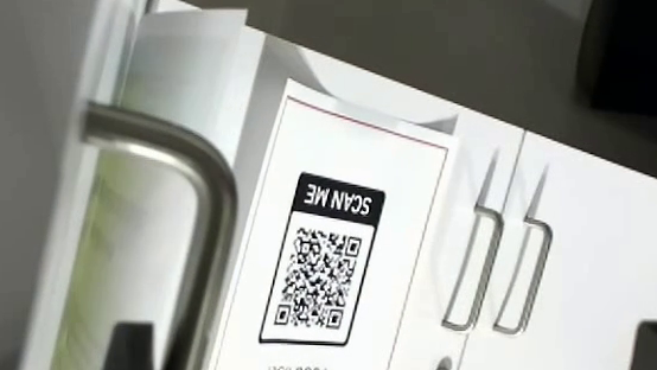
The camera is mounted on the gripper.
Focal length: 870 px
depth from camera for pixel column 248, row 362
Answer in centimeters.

Somewhere near 58.2 cm.

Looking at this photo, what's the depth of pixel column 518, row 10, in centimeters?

About 128.5 cm from the camera.

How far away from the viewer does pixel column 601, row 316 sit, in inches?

Roughly 36.0 in.

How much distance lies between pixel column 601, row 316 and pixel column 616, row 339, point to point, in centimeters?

Close to 4.8 cm.

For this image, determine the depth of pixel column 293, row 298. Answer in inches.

Its depth is about 24.0 in.

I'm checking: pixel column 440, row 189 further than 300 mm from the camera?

Yes

